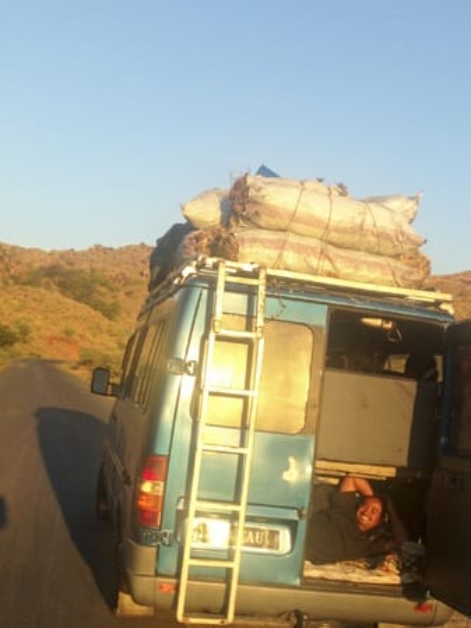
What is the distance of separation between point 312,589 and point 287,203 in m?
2.77

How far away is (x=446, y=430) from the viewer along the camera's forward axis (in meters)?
5.73

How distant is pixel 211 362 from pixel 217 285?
1.47ft

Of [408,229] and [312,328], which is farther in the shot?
[408,229]

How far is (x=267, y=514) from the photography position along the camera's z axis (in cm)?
515

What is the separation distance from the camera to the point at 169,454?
16.5 feet

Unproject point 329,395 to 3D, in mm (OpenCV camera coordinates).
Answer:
(627, 547, 5792)

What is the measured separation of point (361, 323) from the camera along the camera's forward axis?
21.9 ft

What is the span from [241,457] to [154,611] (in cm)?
151

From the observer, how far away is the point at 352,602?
5.23 metres

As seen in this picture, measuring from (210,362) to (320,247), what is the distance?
6.10ft

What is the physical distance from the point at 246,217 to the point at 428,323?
1.67 meters

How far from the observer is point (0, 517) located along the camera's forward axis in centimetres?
919

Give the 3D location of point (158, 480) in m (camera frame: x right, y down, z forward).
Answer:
(-0.44, 0.97, 5.02)

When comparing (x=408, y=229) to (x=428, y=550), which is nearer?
(x=428, y=550)

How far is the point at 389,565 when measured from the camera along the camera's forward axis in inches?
219

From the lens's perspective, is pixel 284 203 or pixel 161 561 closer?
pixel 161 561

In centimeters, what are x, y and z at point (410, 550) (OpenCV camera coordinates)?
(113, 153, 553)

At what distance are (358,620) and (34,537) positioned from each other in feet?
13.6

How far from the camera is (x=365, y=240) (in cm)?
662

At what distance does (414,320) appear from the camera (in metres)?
5.54
